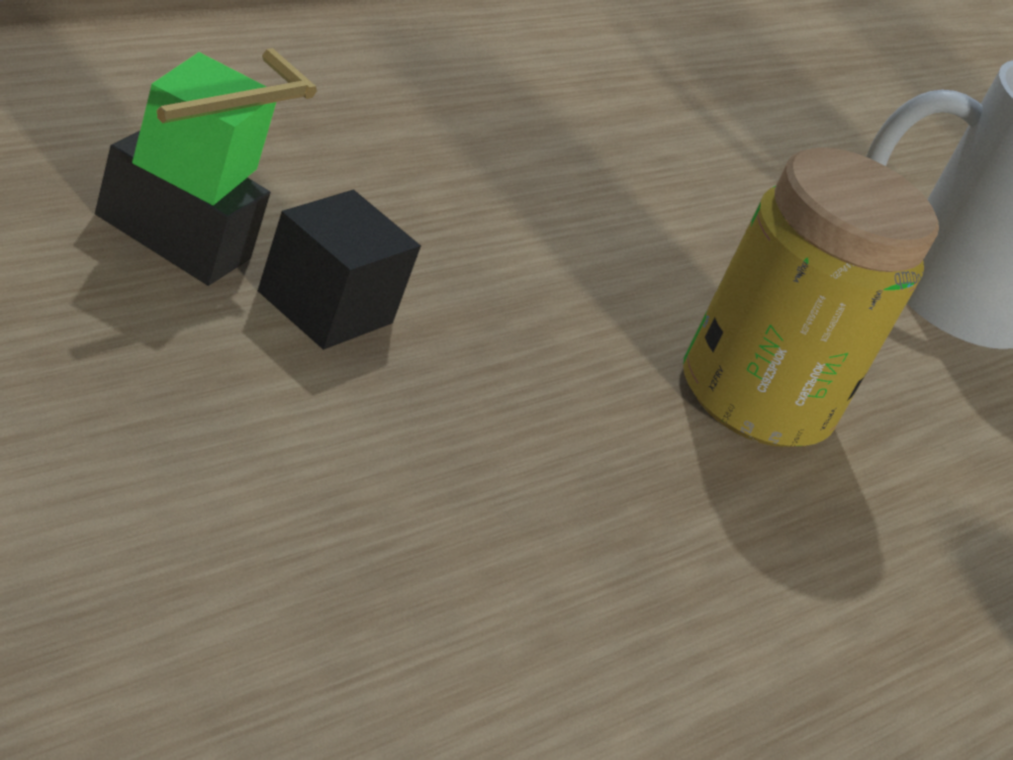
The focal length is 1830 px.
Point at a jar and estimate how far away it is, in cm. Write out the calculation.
Pixel: (809, 297)
Edges: (742, 436), (878, 162)
Span in the image = √((878 − 742)² + (436 − 162)²) = 306 px
Physical span ≈ 11.8 cm
Distance from the camera = focal length × physical span ÷ span in the image = 1830 × 11.8 ÷ 306 = 70.6 cm
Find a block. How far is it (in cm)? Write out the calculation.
Pixel: (180, 216)
Edges: (103, 176), (254, 243)
Span in the image = √((254 − 103)² + (243 − 176)²) = 165 px
Physical span ≈ 6.1 cm
Distance from the camera = focal length × physical span ÷ span in the image = 1830 × 6.1 ÷ 165 = 67.7 cm
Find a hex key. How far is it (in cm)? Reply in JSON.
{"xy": [245, 97], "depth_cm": 65.9}
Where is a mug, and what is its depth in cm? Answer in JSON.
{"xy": [967, 215], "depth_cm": 81.7}
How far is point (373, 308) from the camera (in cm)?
68.9
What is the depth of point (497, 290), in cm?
74.9
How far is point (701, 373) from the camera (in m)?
0.723
